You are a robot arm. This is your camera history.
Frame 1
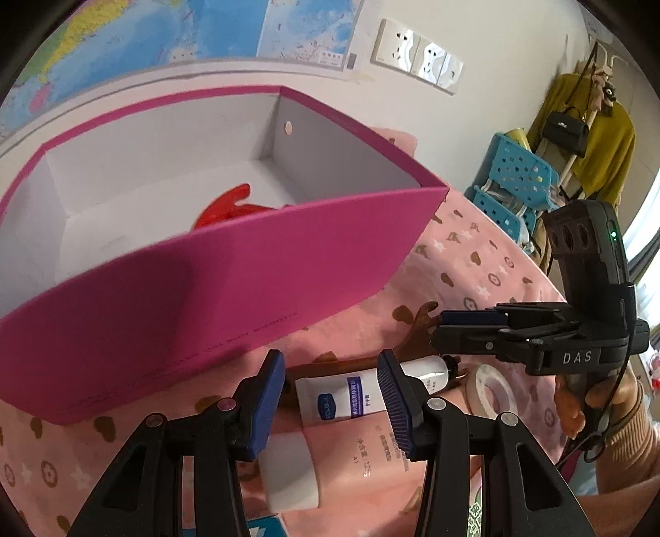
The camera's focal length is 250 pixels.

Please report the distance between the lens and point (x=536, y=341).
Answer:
3.8 inches
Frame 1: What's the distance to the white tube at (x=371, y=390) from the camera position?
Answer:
5.2 inches
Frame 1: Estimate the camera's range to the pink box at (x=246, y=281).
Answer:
3.7 inches
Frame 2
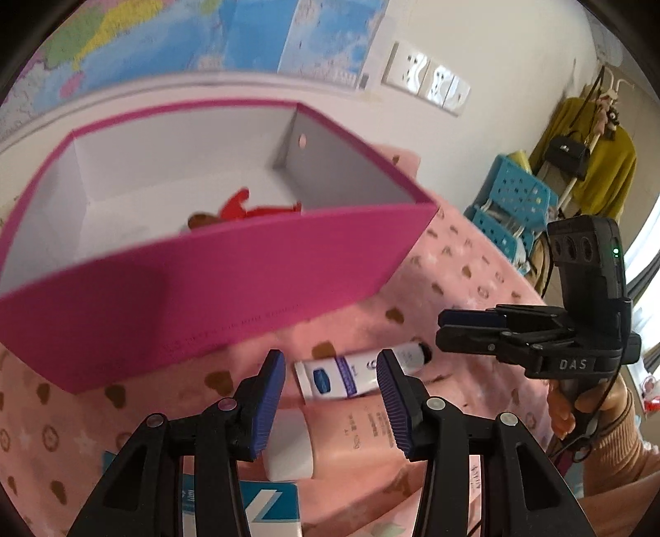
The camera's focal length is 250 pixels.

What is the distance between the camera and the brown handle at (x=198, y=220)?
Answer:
7.3 inches
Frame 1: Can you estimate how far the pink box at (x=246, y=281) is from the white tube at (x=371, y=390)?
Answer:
3.5 inches
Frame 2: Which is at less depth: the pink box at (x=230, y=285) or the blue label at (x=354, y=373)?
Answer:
the pink box
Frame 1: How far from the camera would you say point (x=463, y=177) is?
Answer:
25.9 inches
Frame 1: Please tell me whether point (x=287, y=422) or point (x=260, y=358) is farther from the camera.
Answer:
point (x=260, y=358)
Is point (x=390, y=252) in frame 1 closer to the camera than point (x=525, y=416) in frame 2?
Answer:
yes
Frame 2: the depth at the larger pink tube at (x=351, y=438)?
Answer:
4.7 inches
